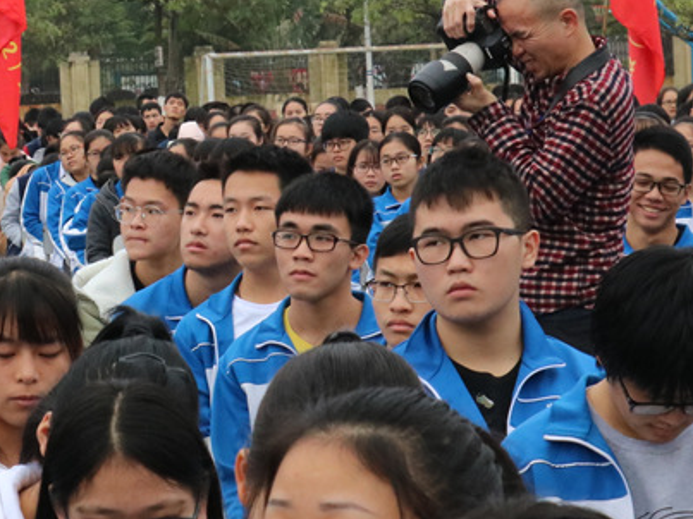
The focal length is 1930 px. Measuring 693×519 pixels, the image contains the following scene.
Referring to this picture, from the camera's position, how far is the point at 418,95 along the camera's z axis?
15.6 feet

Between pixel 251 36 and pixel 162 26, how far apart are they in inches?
82.2

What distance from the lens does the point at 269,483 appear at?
263cm

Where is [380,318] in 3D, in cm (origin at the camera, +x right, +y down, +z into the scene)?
(9, 16, 523)

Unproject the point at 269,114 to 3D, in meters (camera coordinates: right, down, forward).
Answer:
(-0.57, -1.07, 14.23)

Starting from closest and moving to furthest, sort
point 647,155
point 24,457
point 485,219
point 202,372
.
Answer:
point 24,457 < point 485,219 < point 202,372 < point 647,155

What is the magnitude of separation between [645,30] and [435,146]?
498 cm

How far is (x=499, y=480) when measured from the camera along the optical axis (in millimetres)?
2721

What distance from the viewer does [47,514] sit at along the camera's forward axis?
318cm

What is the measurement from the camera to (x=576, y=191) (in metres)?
4.88

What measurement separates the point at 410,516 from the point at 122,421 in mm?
689

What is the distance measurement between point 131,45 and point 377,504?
38.5 metres

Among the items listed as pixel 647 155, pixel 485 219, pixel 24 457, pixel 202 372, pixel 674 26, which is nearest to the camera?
pixel 24 457

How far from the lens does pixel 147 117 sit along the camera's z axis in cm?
1756

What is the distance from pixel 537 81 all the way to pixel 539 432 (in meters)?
1.60

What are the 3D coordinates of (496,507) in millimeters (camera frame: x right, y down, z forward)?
(164, 275, 2176)

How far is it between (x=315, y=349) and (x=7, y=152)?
467 inches

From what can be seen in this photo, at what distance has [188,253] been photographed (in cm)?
621

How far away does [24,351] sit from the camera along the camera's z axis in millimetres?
3967

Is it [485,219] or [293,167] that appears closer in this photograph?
[485,219]

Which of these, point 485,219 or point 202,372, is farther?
point 202,372

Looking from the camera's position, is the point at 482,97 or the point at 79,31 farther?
the point at 79,31

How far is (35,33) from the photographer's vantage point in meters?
38.2
